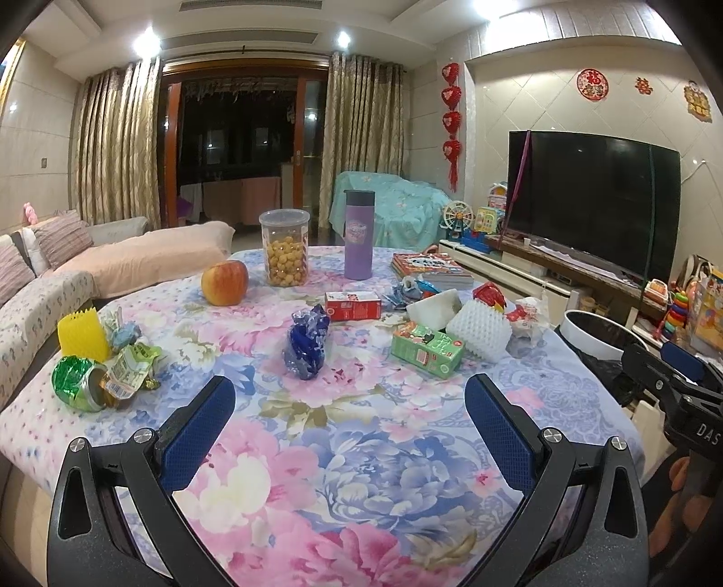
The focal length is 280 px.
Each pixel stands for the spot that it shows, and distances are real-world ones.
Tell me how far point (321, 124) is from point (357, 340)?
2.890m

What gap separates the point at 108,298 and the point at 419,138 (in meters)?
3.126

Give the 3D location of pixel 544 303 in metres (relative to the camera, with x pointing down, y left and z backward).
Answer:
(0.009, -0.294, -0.341)

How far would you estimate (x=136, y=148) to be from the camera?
1713mm

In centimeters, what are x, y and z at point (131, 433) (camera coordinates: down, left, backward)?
(13.5, 21.4, -18.9)

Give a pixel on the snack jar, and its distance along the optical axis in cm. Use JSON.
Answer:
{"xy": [285, 249], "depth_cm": 53.7}

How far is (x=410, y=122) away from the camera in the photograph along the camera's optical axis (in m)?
2.670

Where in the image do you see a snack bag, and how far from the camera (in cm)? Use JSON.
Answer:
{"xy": [131, 368], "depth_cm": 25.0}

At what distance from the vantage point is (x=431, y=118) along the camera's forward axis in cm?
234.3

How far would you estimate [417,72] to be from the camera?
229.9 cm

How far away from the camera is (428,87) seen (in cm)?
223.9

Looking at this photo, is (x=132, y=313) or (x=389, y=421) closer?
(x=389, y=421)

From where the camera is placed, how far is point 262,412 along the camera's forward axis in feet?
0.831

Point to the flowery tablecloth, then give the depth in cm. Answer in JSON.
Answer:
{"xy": [362, 452], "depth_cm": 21.4}

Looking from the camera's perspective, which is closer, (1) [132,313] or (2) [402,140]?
(1) [132,313]

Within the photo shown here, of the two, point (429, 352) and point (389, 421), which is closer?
point (389, 421)

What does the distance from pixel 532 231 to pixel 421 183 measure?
1.337m

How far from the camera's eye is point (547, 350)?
13.38 inches

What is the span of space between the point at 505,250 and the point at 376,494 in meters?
1.713

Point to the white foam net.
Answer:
(478, 325)

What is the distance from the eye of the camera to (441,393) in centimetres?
28.4
